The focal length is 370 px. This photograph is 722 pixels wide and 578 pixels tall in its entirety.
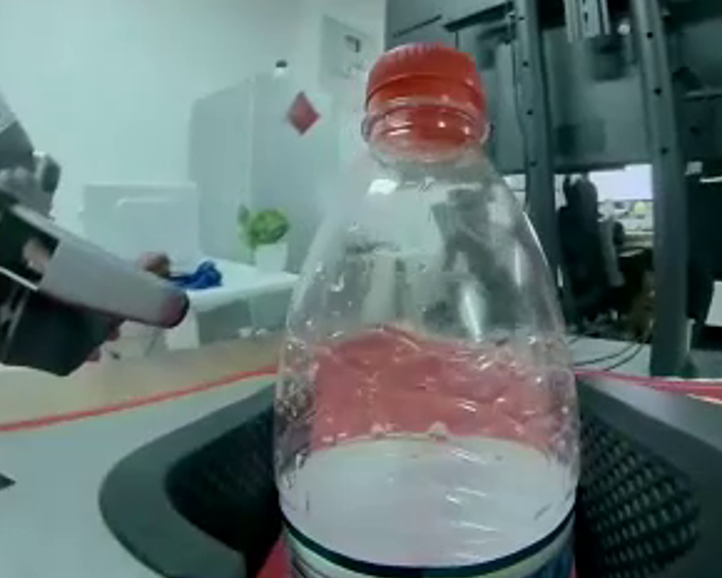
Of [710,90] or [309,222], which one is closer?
[710,90]

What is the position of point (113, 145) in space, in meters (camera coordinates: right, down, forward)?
(-1.274, -0.644, 1.695)

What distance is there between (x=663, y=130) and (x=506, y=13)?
0.452m

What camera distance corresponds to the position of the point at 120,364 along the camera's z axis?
1.726 feet

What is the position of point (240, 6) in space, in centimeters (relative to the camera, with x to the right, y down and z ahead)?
(-81.7, -166.2, 189.0)

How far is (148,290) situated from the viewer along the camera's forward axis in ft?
0.669

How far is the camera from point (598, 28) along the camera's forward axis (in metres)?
0.462

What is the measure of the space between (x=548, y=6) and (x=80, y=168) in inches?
81.33

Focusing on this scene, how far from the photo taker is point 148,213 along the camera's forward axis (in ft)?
3.189

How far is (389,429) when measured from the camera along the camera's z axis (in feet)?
0.234

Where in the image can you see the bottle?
(431, 404)

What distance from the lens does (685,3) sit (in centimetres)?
38.8

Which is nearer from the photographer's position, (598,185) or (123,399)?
(123,399)

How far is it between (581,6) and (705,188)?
924 mm

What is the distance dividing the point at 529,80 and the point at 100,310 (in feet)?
2.185

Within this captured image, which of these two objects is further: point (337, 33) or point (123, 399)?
point (337, 33)

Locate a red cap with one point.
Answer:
(426, 83)

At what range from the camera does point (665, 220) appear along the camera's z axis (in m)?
0.443

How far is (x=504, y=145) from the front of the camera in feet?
2.365
